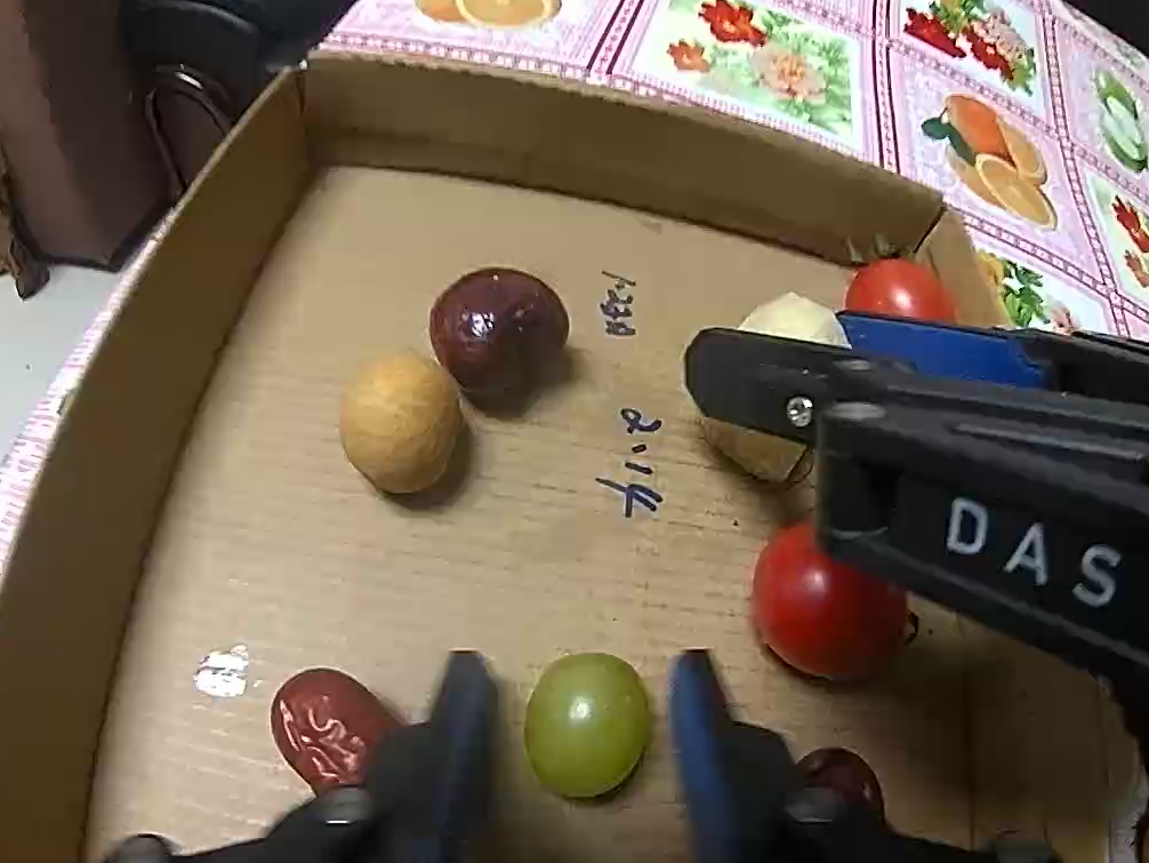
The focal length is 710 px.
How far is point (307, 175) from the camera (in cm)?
18.7
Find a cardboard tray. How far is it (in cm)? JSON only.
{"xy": [198, 517], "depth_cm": 13.7}
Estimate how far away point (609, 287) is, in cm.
18.4
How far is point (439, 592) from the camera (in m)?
0.14
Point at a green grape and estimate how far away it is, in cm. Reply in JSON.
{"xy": [585, 712], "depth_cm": 11.2}
